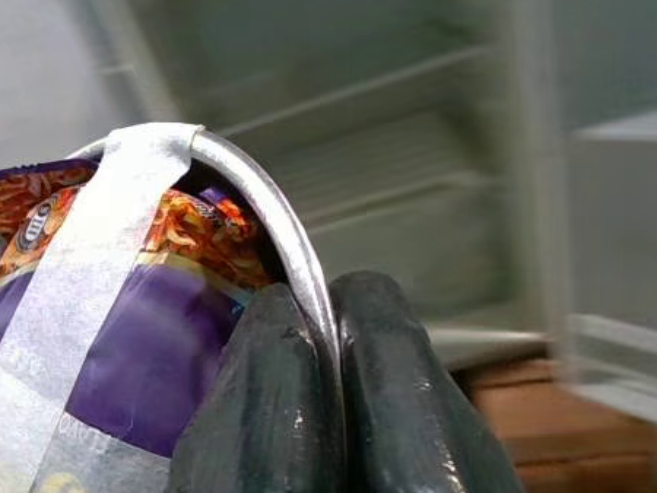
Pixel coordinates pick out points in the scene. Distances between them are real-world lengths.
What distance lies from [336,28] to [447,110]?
0.213m

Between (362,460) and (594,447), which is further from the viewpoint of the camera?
(594,447)

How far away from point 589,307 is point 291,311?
0.675 m

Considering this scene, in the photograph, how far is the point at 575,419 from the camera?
0.836 m

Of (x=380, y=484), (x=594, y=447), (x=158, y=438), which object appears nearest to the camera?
(x=380, y=484)

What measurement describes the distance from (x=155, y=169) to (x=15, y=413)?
0.054m

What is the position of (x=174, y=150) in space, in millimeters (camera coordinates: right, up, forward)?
(-30, 19, 114)

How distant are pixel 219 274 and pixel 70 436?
3.9 cm

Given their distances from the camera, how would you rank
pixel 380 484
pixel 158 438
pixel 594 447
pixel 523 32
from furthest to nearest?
pixel 594 447 → pixel 523 32 → pixel 158 438 → pixel 380 484

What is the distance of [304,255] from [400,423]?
0.134 ft

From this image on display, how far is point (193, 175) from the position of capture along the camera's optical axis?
0.372 ft

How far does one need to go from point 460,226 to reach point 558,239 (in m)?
0.220

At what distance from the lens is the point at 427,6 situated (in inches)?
35.93

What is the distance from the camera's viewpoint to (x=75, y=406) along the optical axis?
0.100 metres

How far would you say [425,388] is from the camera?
65 millimetres

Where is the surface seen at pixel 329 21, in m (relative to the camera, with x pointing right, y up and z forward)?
(-0.001, 0.339, 0.913)

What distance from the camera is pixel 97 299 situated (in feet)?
0.344

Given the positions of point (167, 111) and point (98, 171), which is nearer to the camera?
point (98, 171)

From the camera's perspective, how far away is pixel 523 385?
34.81 inches

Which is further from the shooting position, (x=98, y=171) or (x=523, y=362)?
(x=523, y=362)

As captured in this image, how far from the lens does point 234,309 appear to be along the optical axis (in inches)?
4.29

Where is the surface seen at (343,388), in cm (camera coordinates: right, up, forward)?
(0.2, -1.8, 7.3)

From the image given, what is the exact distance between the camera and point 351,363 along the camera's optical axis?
74 millimetres
